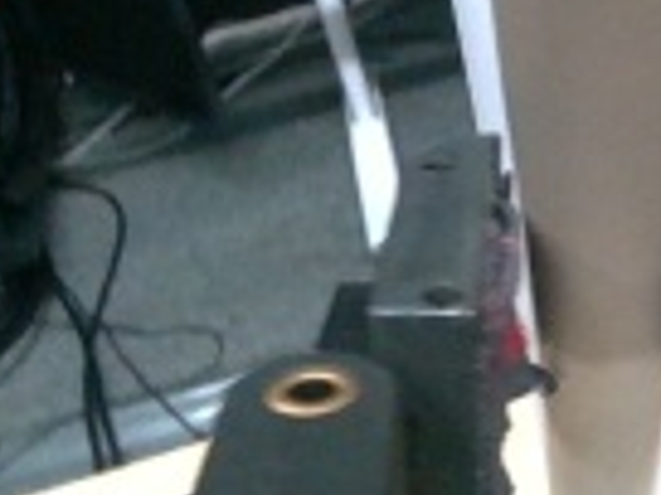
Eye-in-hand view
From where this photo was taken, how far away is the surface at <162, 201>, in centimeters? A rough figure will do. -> About 181 cm.
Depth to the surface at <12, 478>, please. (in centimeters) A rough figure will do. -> Roughly 142 cm.
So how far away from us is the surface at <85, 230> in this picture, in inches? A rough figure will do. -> Approximately 71 in.
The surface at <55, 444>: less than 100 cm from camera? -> no
